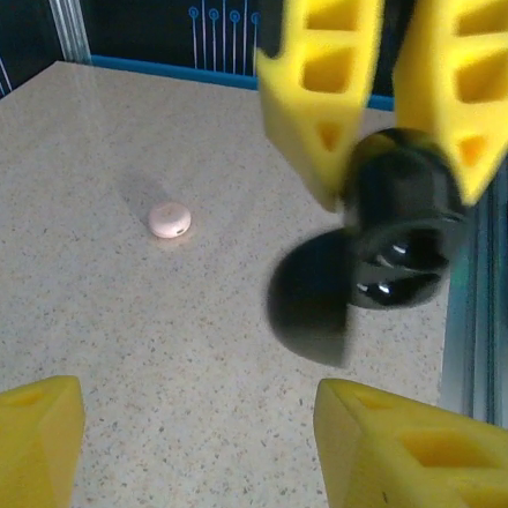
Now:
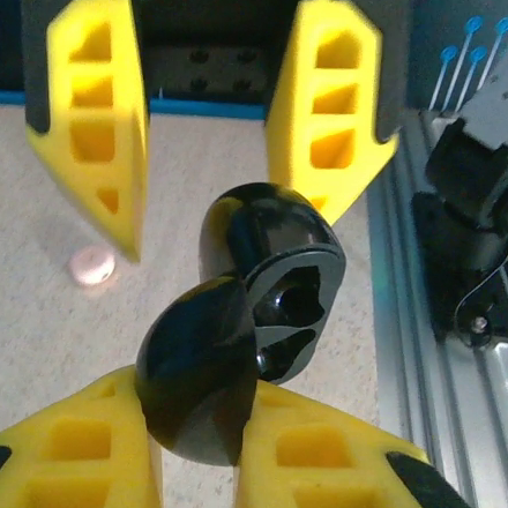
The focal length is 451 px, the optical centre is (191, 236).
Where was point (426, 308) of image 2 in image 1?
[507, 311]
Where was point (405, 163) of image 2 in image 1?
[507, 165]
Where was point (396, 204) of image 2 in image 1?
[488, 204]
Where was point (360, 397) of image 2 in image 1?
[422, 384]
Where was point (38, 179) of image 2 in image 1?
[127, 138]
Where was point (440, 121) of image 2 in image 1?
out of view
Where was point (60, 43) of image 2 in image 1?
moved
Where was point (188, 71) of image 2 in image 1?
moved
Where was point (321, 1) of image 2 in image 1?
out of view
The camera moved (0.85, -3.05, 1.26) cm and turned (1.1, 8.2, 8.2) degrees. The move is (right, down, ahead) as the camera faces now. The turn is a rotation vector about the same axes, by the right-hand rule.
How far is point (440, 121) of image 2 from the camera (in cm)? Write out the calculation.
Match in image 1: out of view, so can't triangulate
Depth: about 64.3 cm
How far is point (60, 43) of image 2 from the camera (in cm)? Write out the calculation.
Match in image 1: it moved, so can't triangulate
Depth: about 10.4 cm
